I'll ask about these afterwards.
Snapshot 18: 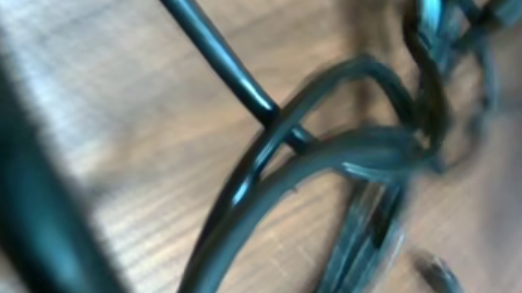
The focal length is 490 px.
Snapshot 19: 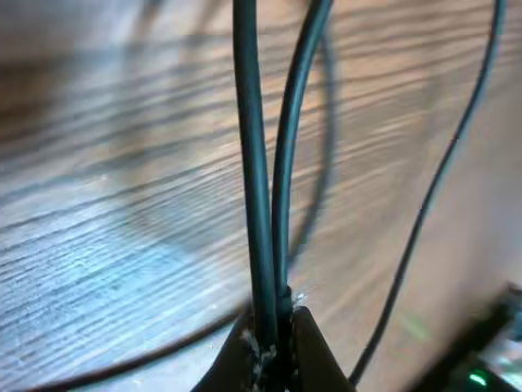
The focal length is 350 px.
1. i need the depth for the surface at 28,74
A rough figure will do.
89 millimetres
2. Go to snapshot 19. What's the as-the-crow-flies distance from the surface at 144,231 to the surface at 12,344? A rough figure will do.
51 millimetres
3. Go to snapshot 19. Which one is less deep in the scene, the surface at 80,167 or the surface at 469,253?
The surface at 80,167
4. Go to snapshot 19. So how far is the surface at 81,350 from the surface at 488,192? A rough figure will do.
282 millimetres
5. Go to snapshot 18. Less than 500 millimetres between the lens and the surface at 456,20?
Yes
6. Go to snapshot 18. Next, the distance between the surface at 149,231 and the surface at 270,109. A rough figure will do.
53 millimetres
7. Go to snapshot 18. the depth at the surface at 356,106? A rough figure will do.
181 millimetres
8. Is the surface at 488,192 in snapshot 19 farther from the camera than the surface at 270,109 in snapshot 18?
Yes
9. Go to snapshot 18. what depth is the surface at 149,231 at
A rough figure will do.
125 millimetres
